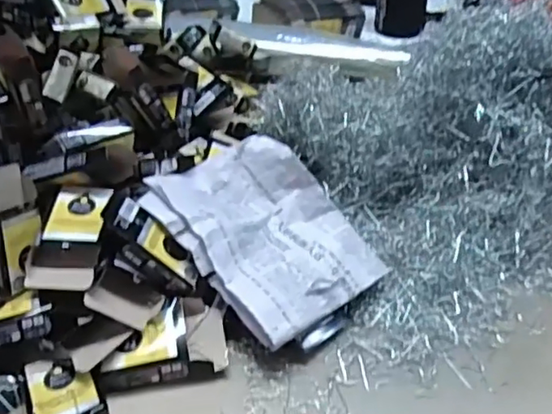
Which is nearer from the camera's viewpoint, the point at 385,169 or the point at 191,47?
the point at 385,169

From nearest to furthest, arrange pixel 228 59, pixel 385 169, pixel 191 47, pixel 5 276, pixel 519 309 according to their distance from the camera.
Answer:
1. pixel 5 276
2. pixel 519 309
3. pixel 385 169
4. pixel 191 47
5. pixel 228 59

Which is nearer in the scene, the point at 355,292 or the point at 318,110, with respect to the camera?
the point at 355,292

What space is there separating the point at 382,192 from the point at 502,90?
149 millimetres

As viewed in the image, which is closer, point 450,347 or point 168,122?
point 450,347

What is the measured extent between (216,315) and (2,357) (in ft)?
0.56

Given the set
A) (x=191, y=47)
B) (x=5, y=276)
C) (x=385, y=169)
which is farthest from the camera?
(x=191, y=47)

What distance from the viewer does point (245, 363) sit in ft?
1.56

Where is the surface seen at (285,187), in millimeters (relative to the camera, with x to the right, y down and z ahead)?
(9, -18, 551)

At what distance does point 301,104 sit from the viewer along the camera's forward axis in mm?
633

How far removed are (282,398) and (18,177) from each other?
0.938 ft

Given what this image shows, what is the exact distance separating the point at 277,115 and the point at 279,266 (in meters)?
0.21

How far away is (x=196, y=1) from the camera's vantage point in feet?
3.07

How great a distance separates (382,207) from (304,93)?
0.15 metres

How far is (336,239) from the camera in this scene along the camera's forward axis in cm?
53.0

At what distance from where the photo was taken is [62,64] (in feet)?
1.78

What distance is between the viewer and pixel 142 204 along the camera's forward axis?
1.657ft

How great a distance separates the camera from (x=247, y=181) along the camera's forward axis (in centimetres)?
55.8

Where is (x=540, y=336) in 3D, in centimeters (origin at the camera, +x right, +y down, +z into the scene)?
(22.3, 11.0, 49.3)

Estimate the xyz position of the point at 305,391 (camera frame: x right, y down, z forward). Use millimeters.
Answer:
(23, 146, 452)

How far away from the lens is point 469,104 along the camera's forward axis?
1.903ft

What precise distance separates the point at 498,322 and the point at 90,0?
21.70 inches

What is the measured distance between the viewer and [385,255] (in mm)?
554
